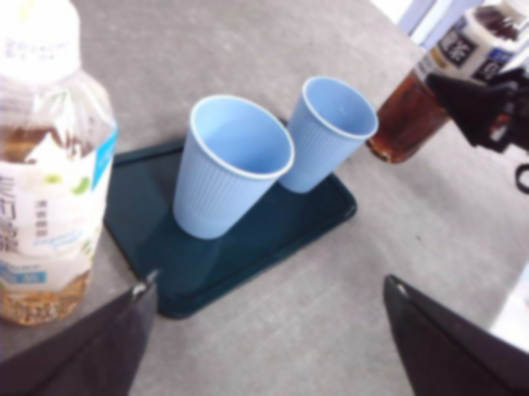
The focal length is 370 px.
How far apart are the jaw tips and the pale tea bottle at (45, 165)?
roughly 9.6 centimeters
